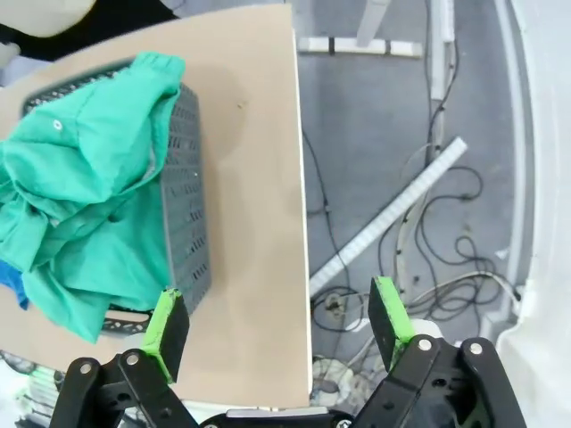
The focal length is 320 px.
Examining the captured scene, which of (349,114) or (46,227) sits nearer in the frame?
(46,227)

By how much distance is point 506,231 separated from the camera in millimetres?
1226

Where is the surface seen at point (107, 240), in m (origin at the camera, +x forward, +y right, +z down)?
(0.287, -0.175, 0.019)

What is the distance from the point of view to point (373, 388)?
136.5 cm

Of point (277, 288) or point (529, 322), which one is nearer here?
point (277, 288)

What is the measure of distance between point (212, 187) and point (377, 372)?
1333 mm

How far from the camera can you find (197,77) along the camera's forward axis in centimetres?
38.9

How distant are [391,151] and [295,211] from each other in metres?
0.97

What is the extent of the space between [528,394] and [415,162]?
1.10m

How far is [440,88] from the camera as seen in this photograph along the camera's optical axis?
1.17 m

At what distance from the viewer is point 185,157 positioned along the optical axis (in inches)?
13.75

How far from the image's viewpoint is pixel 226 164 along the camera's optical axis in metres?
0.41

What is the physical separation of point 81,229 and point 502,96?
154.7cm

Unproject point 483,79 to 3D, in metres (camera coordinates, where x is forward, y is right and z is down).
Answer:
(1.135, 0.860, -0.612)

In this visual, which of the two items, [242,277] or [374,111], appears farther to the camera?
[374,111]

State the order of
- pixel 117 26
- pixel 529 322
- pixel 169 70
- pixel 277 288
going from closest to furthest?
pixel 169 70 → pixel 277 288 → pixel 117 26 → pixel 529 322

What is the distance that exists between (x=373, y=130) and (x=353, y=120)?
88 mm

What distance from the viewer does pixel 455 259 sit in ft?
4.19

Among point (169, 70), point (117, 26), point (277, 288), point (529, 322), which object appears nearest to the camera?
point (169, 70)

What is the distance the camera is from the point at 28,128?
23.1 cm

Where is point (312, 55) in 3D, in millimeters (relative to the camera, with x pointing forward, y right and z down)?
(1201, 111, -669)

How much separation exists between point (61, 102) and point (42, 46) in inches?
22.38

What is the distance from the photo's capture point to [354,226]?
131.3cm
